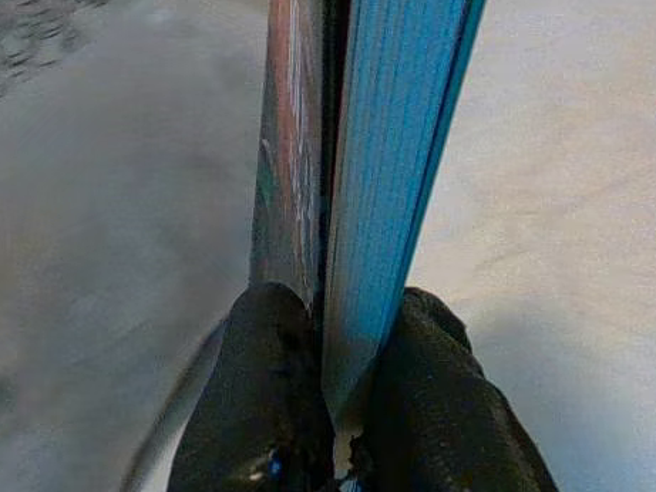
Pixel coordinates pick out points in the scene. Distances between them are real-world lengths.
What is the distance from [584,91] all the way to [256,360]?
1.586 feet

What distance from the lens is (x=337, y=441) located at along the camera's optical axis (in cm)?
8.2

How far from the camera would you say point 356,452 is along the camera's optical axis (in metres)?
0.080

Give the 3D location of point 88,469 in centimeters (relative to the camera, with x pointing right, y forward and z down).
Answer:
(-13.8, 32.3, 12.9)

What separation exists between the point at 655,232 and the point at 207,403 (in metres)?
0.360

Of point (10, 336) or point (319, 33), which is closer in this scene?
point (319, 33)

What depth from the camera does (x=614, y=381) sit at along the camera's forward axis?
0.999ft

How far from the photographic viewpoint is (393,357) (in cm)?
7.3

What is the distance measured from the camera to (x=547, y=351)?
0.330m

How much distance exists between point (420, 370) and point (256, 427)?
0.067 ft

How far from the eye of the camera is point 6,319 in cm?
31.5

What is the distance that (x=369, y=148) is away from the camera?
0.206 ft

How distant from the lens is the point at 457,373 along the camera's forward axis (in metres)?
0.068

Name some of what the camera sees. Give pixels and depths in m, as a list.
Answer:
- blue page block (397, 123): 0.062 m

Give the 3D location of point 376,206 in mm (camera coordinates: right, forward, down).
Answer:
(5, 65, -4)

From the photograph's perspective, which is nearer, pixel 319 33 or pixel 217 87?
pixel 319 33
